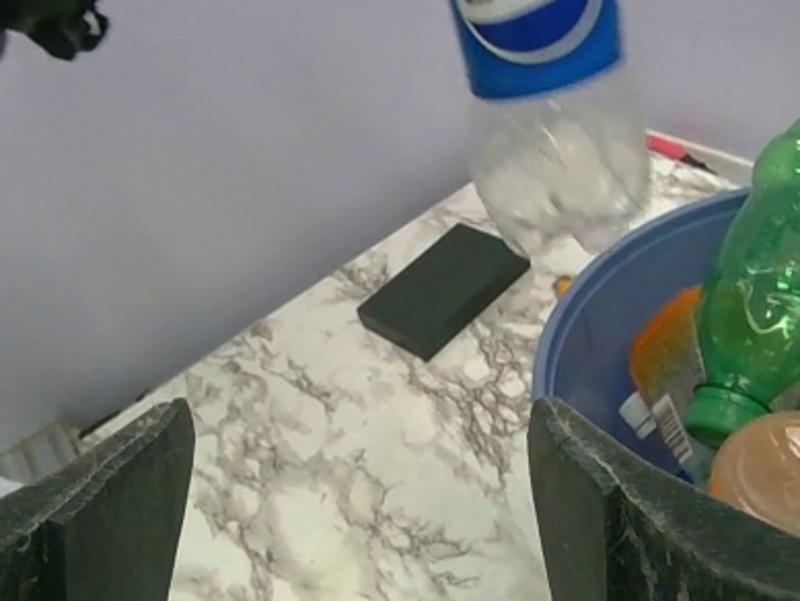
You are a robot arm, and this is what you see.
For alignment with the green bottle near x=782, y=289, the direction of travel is right.
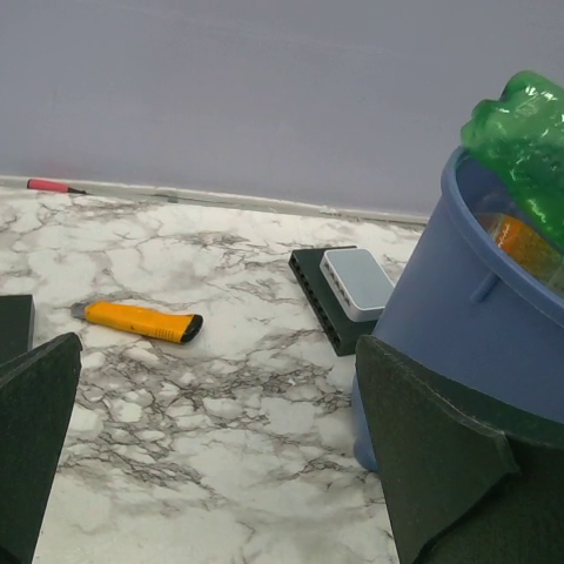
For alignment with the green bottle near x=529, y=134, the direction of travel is right.
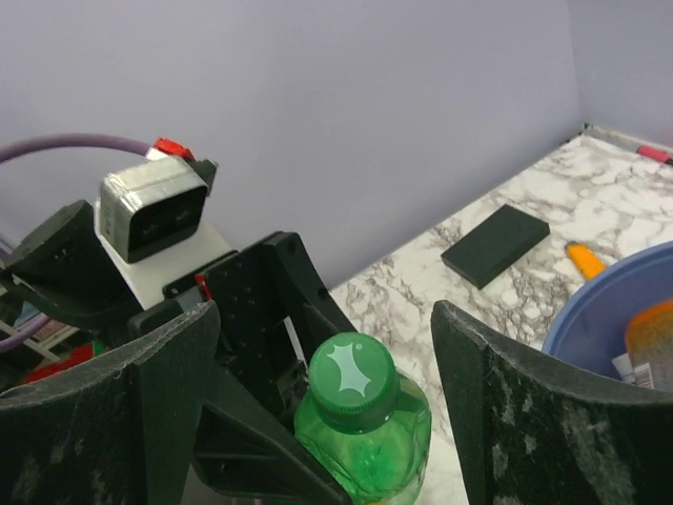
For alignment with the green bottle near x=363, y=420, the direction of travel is right.
